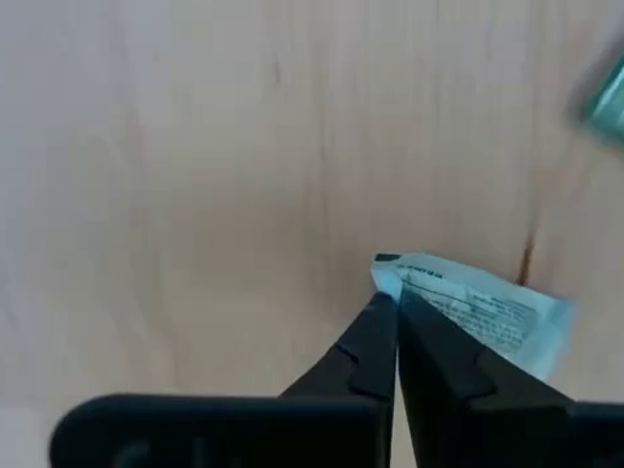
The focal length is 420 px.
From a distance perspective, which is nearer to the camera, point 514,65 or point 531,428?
point 531,428

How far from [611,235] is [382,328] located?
0.224 feet

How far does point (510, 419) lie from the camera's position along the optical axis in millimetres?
42

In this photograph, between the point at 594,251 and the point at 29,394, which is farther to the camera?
the point at 29,394

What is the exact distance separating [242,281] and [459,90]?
0.240 ft

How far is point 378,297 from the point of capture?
0.101 meters

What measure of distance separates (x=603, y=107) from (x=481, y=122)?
0.093 feet

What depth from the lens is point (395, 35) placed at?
0.097m

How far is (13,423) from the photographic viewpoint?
0.433 ft

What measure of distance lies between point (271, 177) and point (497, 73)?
0.060 m

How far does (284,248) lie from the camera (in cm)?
11.1

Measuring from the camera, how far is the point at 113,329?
0.398 ft

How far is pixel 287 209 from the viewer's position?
0.109 meters

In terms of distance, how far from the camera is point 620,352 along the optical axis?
0.108 meters

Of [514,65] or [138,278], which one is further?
[138,278]

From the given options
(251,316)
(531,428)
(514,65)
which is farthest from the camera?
(251,316)

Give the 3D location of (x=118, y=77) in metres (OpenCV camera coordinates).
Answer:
(-0.047, -0.038, 0.106)

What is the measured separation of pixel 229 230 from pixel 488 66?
75 millimetres

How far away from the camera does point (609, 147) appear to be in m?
0.096

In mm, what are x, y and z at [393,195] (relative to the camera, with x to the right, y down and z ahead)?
(21, -10, 105)

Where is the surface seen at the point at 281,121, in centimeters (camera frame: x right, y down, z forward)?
(-0.7, -2.7, 10.4)

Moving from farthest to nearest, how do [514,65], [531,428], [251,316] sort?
[251,316]
[514,65]
[531,428]

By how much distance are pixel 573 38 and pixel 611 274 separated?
0.196 feet
